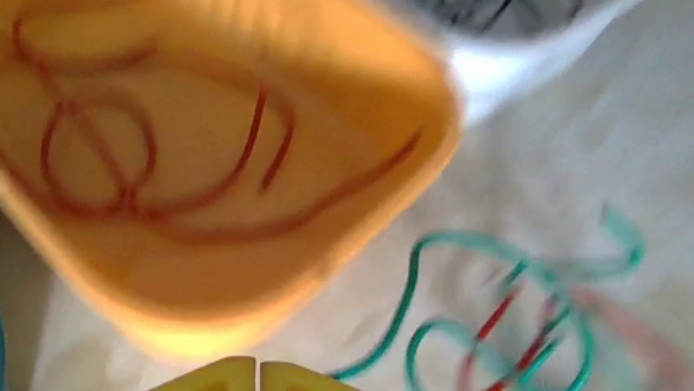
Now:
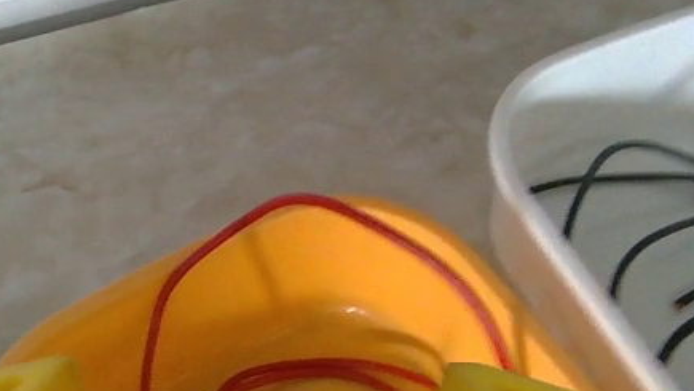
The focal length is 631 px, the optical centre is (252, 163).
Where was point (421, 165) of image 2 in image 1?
out of view
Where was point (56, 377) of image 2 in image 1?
on the gripper
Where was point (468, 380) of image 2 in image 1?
on the gripper
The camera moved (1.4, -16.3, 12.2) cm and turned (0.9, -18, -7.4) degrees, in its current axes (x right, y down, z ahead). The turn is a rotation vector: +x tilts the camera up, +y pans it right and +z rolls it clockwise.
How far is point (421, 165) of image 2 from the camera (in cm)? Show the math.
Same point in image 1: out of view, so can't triangulate
Depth ≈ 28.5 cm
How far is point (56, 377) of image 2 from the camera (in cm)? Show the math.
Same point in image 1: it moves with the camera, so can't triangulate
Depth ≈ 8.5 cm
